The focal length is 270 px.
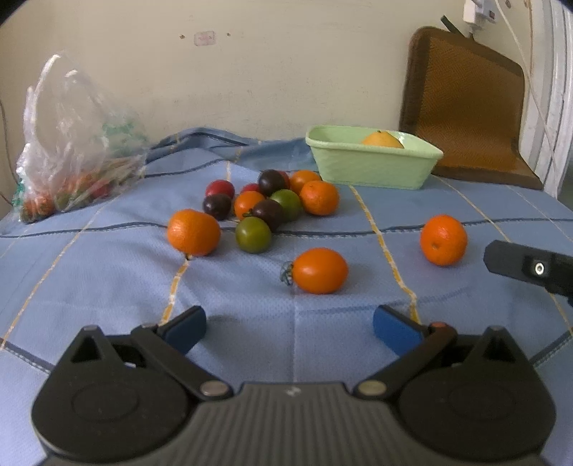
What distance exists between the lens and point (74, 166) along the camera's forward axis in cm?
27.0

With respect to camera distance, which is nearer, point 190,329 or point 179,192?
point 190,329

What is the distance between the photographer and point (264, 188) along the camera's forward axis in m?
0.239

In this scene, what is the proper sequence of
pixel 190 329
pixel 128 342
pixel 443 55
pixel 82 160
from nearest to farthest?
pixel 128 342, pixel 190 329, pixel 82 160, pixel 443 55

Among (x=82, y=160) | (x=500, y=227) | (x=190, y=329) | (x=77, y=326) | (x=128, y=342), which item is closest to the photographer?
(x=128, y=342)

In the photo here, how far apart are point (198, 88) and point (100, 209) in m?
0.255

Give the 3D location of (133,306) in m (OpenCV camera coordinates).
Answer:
(-0.109, 0.041, 0.154)

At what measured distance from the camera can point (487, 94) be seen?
1.253 feet

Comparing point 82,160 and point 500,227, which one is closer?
point 500,227

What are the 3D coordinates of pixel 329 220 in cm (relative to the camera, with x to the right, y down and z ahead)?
(3.3, -2.2, 24.0)

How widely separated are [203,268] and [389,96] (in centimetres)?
43.8

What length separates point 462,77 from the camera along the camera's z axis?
1.181 ft

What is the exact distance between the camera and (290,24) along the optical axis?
323mm

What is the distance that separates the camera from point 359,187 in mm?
304

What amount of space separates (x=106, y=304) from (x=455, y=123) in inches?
23.81

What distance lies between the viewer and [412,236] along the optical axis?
0.219 m

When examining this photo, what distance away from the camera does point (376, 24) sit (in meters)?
0.325

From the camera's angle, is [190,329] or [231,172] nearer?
[190,329]

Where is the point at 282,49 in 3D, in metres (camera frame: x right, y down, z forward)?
(-0.017, -0.320, 0.350)

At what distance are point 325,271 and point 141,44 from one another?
47.2cm

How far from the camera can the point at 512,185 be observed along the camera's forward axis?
1.168 ft

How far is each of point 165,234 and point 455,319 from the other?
23.9 centimetres

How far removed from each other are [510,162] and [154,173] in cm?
72.4
